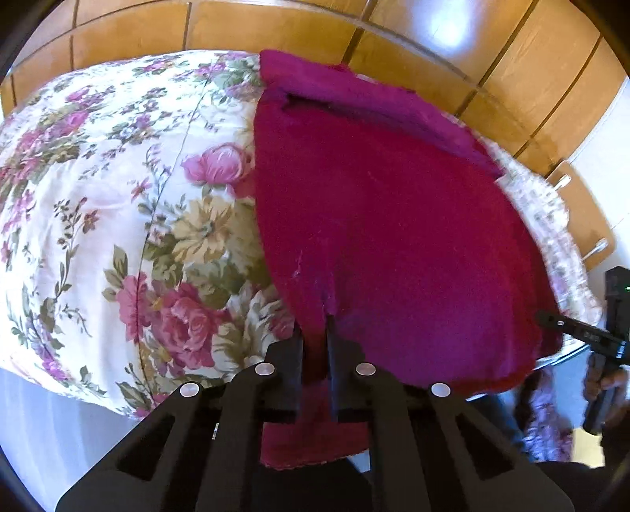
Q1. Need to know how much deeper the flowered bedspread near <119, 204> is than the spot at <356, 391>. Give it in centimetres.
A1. Around 5.0cm.

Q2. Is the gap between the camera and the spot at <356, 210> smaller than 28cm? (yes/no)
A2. Yes.

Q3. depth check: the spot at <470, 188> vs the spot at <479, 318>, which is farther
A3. The spot at <470, 188>.

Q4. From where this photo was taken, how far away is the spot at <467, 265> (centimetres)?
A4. Around 18.2cm.

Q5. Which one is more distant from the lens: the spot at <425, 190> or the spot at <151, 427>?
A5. The spot at <425, 190>.

